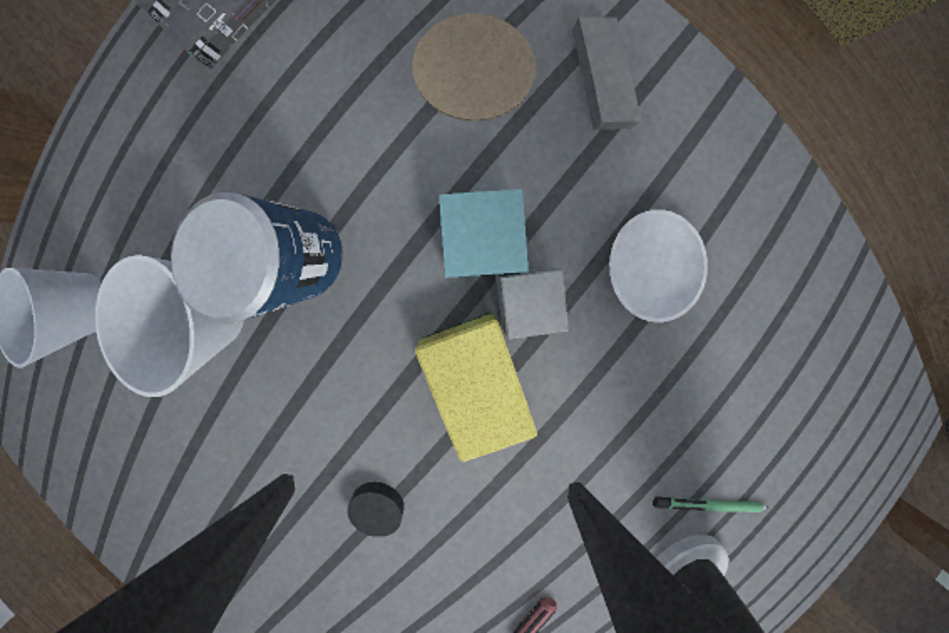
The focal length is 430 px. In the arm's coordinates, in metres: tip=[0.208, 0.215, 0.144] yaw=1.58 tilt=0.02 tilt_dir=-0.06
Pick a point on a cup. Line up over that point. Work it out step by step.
Cup: pixel (153, 329)
Going straight down, the gripper lands at: (445, 373)
Offset right in the picture ~ -0.226 m
Offset up in the picture ~ 0.026 m
Picture right, in the arm's axes = (cos(yaw), sin(yaw)) = (cos(1.58), sin(1.58)) = (-0.009, 1.000)
Picture up, in the arm's axes = (-sin(yaw), cos(yaw)) = (-1.000, -0.009)
Move = offset right * picture right + offset up * picture up = -0.226 * (-0.009, 1.000) + 0.026 * (-1.000, -0.009) = (-0.024, -0.226) m
Goal = tip + move = (0.208, 0.215) + (-0.024, -0.226) = (0.184, -0.011) m
Length of the move = sqrt((-0.024)**2 + (-0.226)**2) = 0.227 m
Lined up to begin with (within 0.02 m)? 0.227 >= 0.02, so no
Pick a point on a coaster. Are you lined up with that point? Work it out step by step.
Coaster: pixel (474, 67)
Going straight down, the gripper lands at: (445, 373)
Offset right in the picture ~ 0.017 m
Offset up in the picture ~ 0.218 m
Picture right, in the arm's axes = (cos(yaw), sin(yaw)) = (cos(1.58), sin(1.58)) = (-0.009, 1.000)
Picture up, in the arm's axes = (-sin(yaw), cos(yaw)) = (-1.000, -0.009)
Move = offset right * picture right + offset up * picture up = 0.017 * (-0.009, 1.000) + 0.218 * (-1.000, -0.009) = (-0.218, 0.015) m
Goal = tip + move = (0.208, 0.215) + (-0.218, 0.015) = (-0.010, 0.230) m
Length of the move = sqrt((-0.218)**2 + 0.015**2) = 0.219 m
Lined up (within 0.02 m)? 0.219 >= 0.02, so no
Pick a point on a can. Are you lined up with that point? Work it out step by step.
Can: pixel (251, 257)
Going straight down, the gripper lands at: (445, 373)
Offset right in the picture ~ -0.089 m
Offset up in the picture ~ 0.078 m
Picture right, in the arm's axes = (cos(yaw), sin(yaw)) = (cos(1.58), sin(1.58)) = (-0.009, 1.000)
Picture up, in the arm's axes = (-sin(yaw), cos(yaw)) = (-1.000, -0.009)
Move = offset right * picture right + offset up * picture up = -0.089 * (-0.009, 1.000) + 0.078 * (-1.000, -0.009) = (-0.077, -0.090) m
Goal = tip + move = (0.208, 0.215) + (-0.077, -0.090) = (0.131, 0.125) m
Length of the move = sqrt((-0.077)**2 + (-0.090)**2) = 0.118 m
Lined up (within 0.02 m)? 0.118 >= 0.02, so no
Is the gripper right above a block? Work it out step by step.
Block: pixel (484, 233)
Going straight down, the gripper lands at: (445, 373)
Offset right in the picture ~ 0.023 m
Offset up in the picture ~ 0.091 m
Picture right, in the arm's axes = (cos(yaw), sin(yaw)) = (cos(1.58), sin(1.58)) = (-0.009, 1.000)
Picture up, in the arm's axes = (-sin(yaw), cos(yaw)) = (-1.000, -0.009)
Move = offset right * picture right + offset up * picture up = 0.023 * (-0.009, 1.000) + 0.091 * (-1.000, -0.009) = (-0.091, 0.022) m
Goal = tip + move = (0.208, 0.215) + (-0.091, 0.022) = (0.117, 0.237) m
Length of the move = sqrt((-0.091)**2 + 0.022**2) = 0.094 m
Lined up (within 0.02 m)? 0.094 >= 0.02, so no
